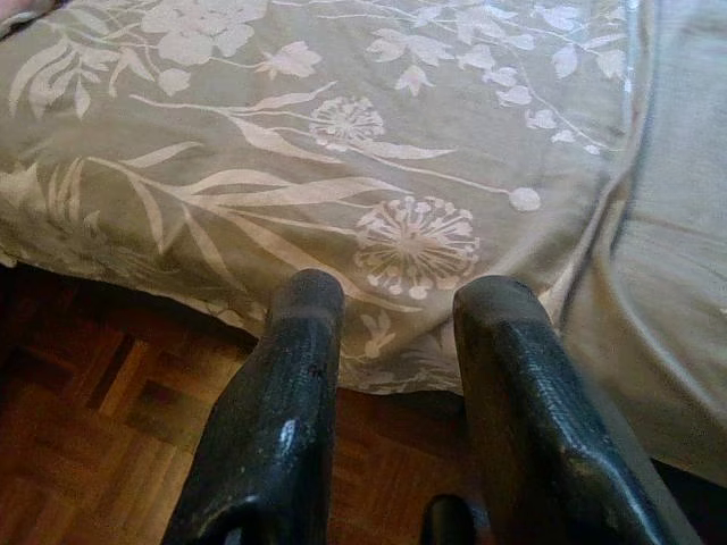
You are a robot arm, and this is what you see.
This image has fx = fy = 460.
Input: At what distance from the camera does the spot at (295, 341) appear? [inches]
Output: Roughly 3 inches
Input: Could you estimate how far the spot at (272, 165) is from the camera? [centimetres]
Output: Roughly 34 centimetres
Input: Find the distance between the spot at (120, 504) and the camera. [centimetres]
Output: Roughly 65 centimetres
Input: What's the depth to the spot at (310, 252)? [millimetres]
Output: Roughly 322 millimetres
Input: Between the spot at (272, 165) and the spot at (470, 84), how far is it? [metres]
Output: Roughly 0.17 metres
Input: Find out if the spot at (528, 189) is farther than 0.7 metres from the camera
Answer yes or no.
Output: No
